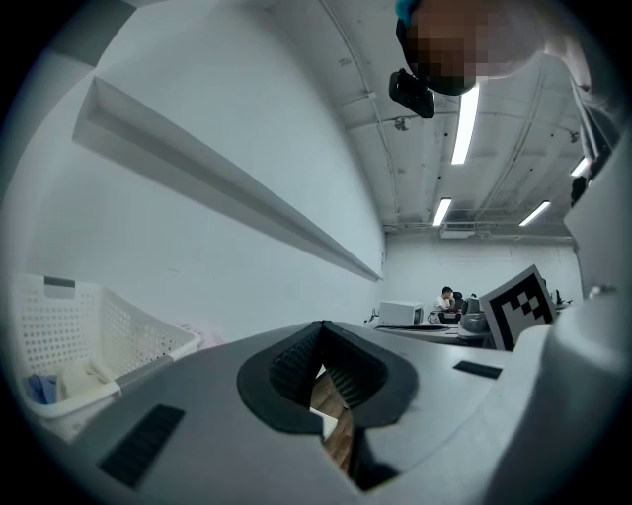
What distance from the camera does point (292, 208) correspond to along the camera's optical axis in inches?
31.43

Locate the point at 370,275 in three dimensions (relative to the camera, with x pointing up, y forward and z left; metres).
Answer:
(-0.575, 3.272, -1.180)

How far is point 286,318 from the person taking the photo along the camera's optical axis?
962mm

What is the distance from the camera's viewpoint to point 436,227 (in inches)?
152.86

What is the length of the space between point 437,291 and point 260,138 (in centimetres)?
518.3

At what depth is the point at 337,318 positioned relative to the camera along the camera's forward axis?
1698 millimetres

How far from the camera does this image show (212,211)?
1.832 ft

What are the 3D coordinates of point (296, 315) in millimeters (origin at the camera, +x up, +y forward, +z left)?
(-483, 1055, 165)

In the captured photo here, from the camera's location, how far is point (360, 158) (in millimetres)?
2100

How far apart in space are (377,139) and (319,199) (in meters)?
1.574

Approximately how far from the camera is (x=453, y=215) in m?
3.220

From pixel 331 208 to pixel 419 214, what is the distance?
3.579m

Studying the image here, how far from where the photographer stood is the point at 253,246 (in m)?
0.749

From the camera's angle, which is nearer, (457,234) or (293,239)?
(293,239)

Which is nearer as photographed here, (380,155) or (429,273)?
(380,155)

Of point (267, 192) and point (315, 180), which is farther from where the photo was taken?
point (315, 180)

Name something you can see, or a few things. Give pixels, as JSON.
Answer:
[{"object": "basket", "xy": [74, 341]}]

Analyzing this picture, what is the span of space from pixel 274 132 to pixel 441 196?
12.572 feet
